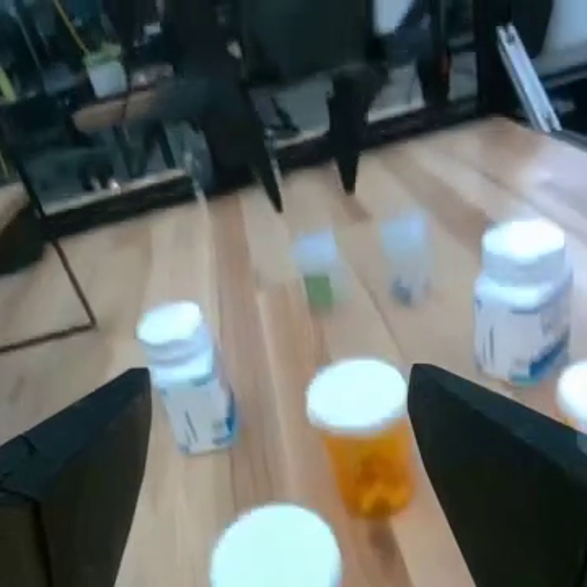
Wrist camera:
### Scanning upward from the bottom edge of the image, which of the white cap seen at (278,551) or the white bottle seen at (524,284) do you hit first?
the white cap

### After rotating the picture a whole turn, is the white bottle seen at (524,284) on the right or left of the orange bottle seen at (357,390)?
right

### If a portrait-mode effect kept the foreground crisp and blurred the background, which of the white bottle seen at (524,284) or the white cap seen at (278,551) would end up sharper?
the white cap

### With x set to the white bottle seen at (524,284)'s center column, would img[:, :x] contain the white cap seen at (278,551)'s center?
yes

